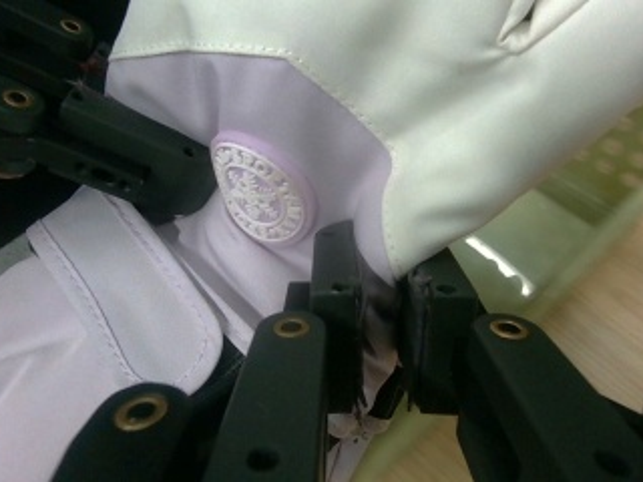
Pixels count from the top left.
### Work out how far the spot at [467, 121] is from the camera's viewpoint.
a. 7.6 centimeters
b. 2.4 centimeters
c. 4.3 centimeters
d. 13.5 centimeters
a

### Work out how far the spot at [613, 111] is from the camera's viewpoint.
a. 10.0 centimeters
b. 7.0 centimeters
b

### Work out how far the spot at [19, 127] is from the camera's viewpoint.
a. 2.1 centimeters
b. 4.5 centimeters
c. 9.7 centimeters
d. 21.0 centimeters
c

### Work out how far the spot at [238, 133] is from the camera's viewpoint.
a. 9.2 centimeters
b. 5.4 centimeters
a

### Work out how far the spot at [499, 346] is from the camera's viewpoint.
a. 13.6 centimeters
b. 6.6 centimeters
b

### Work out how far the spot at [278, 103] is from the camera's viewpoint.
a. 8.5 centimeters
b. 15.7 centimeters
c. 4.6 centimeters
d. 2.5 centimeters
a

